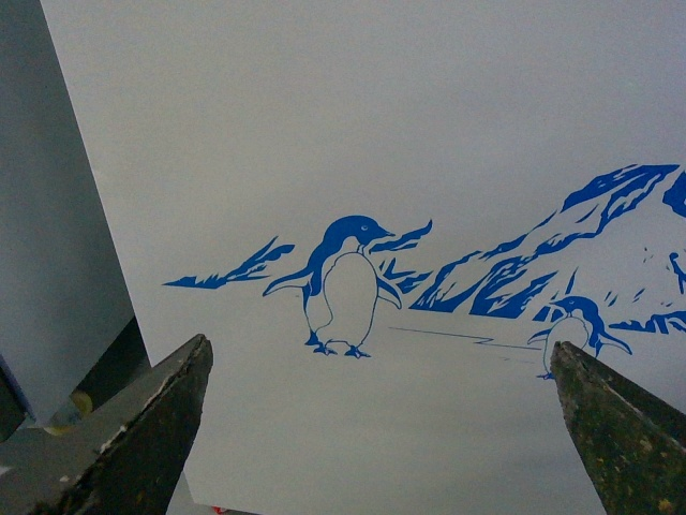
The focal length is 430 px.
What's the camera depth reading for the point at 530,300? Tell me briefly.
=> The camera is 306 mm from the point at 530,300.
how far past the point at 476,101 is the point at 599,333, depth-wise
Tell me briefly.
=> By about 66 mm.
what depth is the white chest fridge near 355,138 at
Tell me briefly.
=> Looks like 265 mm.
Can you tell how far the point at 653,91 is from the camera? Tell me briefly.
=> Somewhere near 232 mm.
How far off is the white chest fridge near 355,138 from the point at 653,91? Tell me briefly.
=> 167 mm or so.
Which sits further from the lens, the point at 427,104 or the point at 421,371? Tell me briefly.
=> That would be the point at 421,371.
